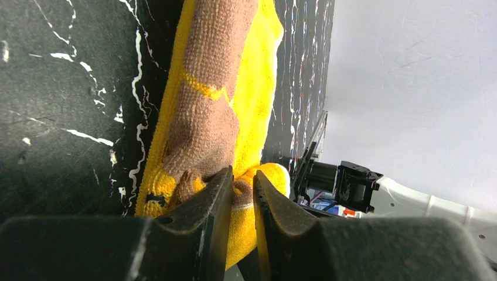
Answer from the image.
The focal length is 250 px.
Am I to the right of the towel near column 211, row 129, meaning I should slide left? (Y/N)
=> Y
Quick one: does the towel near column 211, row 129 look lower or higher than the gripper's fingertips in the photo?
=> higher
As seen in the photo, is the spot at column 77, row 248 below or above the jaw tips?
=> below
